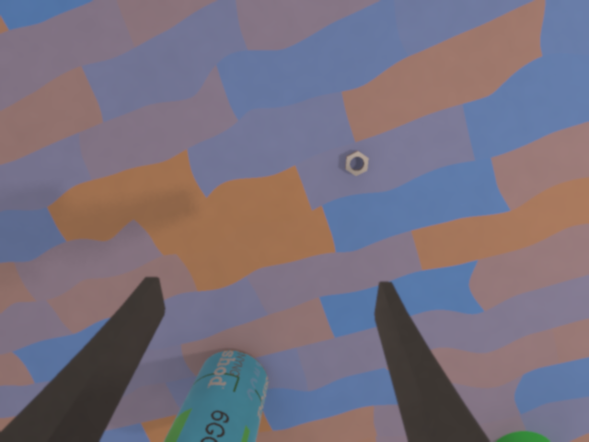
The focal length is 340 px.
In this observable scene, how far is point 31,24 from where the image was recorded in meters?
0.253

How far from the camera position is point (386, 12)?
23.0cm

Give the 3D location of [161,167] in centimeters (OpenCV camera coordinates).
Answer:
(-10.9, -4.4, 27.5)

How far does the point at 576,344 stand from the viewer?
0.284m

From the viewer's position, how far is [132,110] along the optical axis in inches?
10.40

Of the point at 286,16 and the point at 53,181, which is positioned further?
the point at 53,181

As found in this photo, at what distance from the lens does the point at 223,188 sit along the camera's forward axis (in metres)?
0.275

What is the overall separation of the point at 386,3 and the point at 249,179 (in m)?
0.157

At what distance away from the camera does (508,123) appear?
0.794 ft

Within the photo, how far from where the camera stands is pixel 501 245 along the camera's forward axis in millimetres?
267

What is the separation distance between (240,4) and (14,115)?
0.676ft

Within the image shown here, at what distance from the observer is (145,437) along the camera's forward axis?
0.358 meters

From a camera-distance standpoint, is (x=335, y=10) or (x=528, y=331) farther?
(x=528, y=331)

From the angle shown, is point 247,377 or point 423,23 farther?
point 247,377

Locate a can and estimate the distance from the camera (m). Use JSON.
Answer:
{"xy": [223, 401], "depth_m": 0.256}

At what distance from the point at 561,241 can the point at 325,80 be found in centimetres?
22.1

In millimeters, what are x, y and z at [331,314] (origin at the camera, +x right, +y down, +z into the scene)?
(33, 83, 297)

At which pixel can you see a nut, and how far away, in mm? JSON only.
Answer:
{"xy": [362, 168], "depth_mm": 252}

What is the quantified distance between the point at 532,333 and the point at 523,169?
0.466ft
